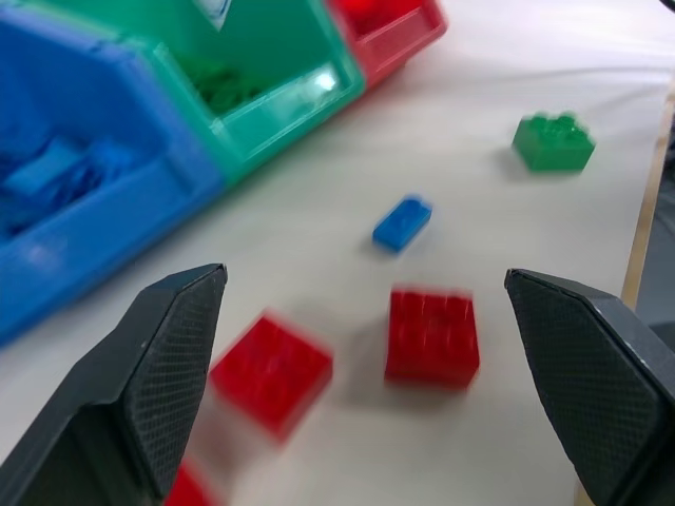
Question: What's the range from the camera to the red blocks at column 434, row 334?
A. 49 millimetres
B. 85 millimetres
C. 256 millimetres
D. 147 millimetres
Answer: D. 147 millimetres

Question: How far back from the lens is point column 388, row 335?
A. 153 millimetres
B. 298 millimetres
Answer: A. 153 millimetres

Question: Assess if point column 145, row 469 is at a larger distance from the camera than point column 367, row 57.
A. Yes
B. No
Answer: B. No

